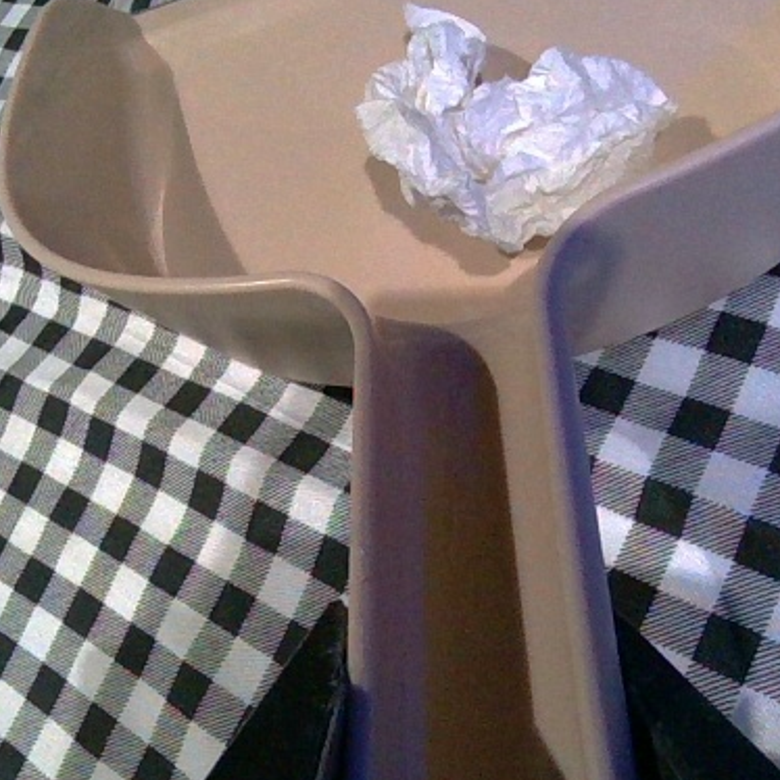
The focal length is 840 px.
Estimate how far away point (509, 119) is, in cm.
17.5
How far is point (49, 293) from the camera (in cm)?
25.8
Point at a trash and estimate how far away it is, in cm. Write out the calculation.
Position in the image: (516, 122)
Edge pixels: (458, 222), (543, 53)
Size in the image = √((543 - 458)² + (222 - 53)²) = 189 px
True size ≈ 3.9 cm
Distance from the camera = focal length · true size / size in the image = 840 · 3.9 / 189 = 17.3 cm
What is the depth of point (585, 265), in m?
0.12
